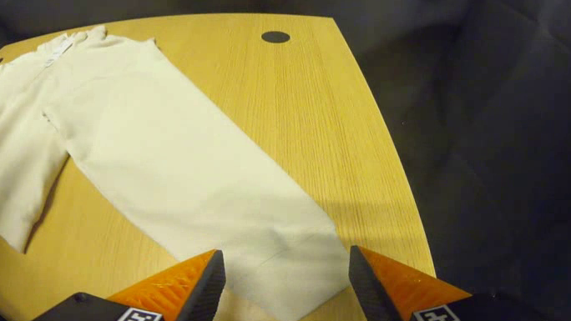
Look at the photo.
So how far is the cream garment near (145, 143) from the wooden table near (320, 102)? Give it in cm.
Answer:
23.0 centimetres.
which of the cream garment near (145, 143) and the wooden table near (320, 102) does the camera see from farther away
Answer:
The wooden table.
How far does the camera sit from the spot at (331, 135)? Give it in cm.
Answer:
30.9 centimetres.
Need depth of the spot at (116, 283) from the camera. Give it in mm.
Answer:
176 millimetres.
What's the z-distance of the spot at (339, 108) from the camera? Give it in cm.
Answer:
34.2 centimetres.
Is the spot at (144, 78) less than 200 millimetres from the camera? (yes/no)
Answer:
No.
